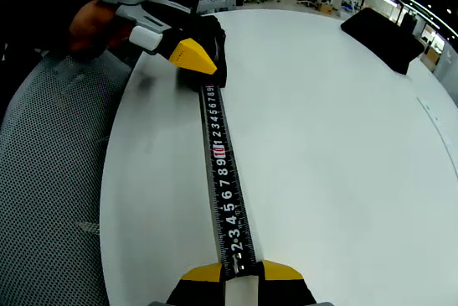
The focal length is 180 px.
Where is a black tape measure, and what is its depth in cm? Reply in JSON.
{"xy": [232, 227], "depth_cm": 11.6}
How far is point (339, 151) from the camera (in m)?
0.153
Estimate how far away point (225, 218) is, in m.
0.118
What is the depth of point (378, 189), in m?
0.137
